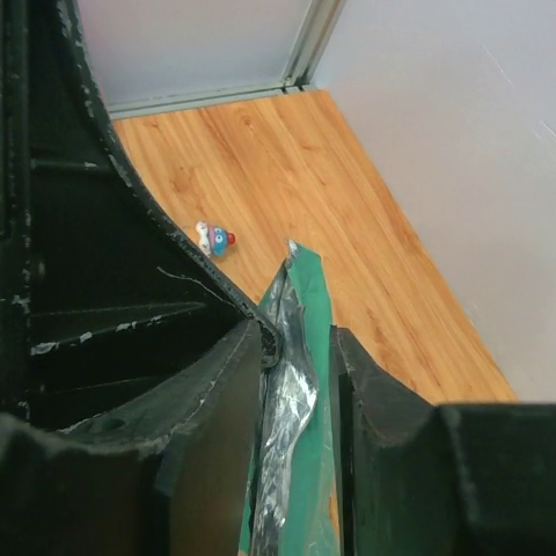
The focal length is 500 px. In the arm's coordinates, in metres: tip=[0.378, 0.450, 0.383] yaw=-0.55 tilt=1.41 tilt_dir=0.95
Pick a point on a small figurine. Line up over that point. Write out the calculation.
Small figurine: at (217, 238)
Spot straight below the gripper: (162, 485)
Error right in the picture ≈ 0.018 m
Error up in the picture ≈ 0.244 m
Picture right, in the arm's axes = (cos(yaw), sin(yaw)) = (cos(-0.55), sin(-0.55)) = (0.853, -0.523)
Picture up, in the arm's axes = (-sin(yaw), cos(yaw)) = (0.523, 0.853)
Move = error right × picture right + error up × picture up = 0.018 × (0.853, -0.523) + 0.244 × (0.523, 0.853) = (0.143, 0.199) m
Target = tip + move = (0.378, 0.450) + (0.143, 0.199) = (0.521, 0.649) m
Distance to move = √(0.143² + 0.199²) = 0.245 m
Already lined up (within 0.02 m)? 0.245 ≥ 0.02, so no
